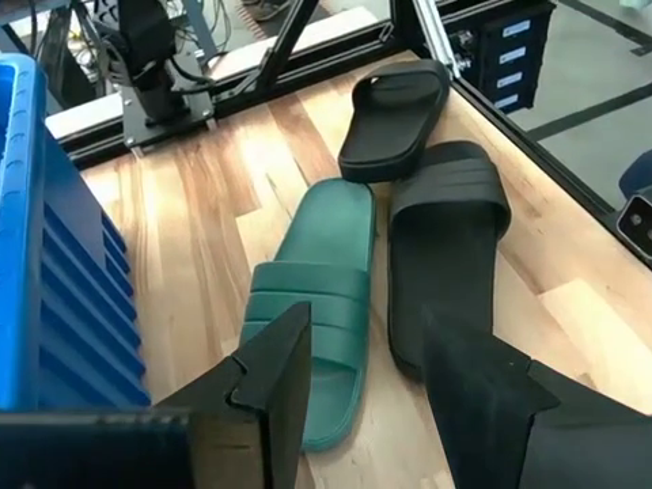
Prompt: Tell me how far into the scene the surface at <472, 102> sits, measured from the camera.
A. 5.179m
B. 1.150m
C. 0.542m
D. 2.440m
Response: C. 0.542m

Prompt: How much more distant than the surface at <366, 435> is the surface at <185, 98>?
A. 0.299m
B. 0.140m
C. 0.066m
Response: A. 0.299m

Prompt: Estimate the distance from the camera to the surface at <383, 283>.
A. 0.402m
B. 1.985m
C. 0.685m
D. 1.166m
Response: A. 0.402m

Prompt: How much distance separates the camera from the surface at <624, 321>?
A. 0.334m
B. 0.210m
Response: A. 0.334m

Prompt: how far is the surface at <472, 102> from the surface at <624, 321> in real life
A. 0.183m
B. 0.318m
C. 0.106m
Response: B. 0.318m

Prompt: Quick one: depth of the surface at <553, 360>?
A. 0.096m
B. 0.177m
C. 0.327m
Response: C. 0.327m

Prompt: what depth is the surface at <330, 281> at
A. 0.335m
B. 0.201m
Response: A. 0.335m

